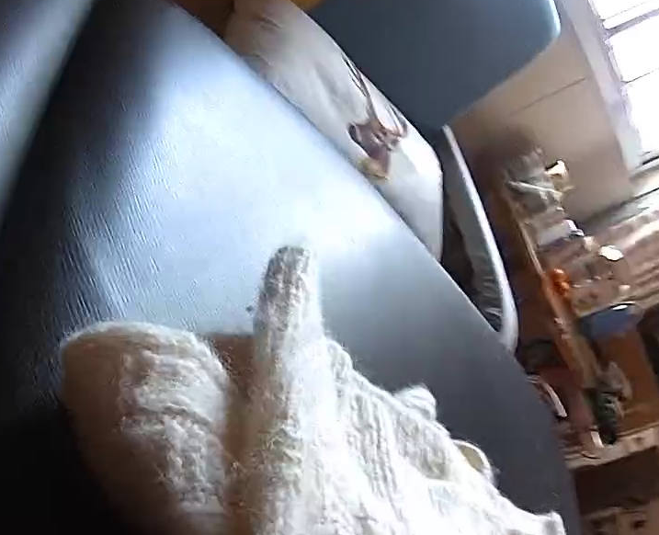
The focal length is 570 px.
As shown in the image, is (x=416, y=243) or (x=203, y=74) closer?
(x=203, y=74)

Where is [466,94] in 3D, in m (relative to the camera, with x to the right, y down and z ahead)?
(0.272, -0.344, 1.059)

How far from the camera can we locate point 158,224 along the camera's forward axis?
0.740ft

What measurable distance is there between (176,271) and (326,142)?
247 millimetres

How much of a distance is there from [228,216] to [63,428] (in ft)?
0.484

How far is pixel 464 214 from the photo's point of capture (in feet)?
3.351

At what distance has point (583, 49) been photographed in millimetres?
1339

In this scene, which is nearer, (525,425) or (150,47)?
(150,47)

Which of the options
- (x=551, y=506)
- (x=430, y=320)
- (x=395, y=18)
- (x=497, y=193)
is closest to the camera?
(x=430, y=320)

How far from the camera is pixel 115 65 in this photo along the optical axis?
25.5cm

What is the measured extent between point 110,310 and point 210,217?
0.088 m

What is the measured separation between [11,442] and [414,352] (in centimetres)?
31.2

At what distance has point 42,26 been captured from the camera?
220mm

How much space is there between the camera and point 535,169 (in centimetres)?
147.2

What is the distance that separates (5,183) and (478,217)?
0.914 m

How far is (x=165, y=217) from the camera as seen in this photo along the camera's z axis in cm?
23.1

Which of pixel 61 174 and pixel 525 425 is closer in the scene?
pixel 61 174

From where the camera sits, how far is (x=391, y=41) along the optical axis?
937 mm

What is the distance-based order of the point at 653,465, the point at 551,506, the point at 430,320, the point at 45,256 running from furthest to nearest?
the point at 653,465 > the point at 551,506 > the point at 430,320 > the point at 45,256

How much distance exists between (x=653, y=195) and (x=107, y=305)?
192.1 cm

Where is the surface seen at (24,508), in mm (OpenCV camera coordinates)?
(-79, 61, 123)

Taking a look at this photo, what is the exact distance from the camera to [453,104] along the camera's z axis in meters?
1.071

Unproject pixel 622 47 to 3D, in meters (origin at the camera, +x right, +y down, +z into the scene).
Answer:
(0.842, -0.662, 1.388)
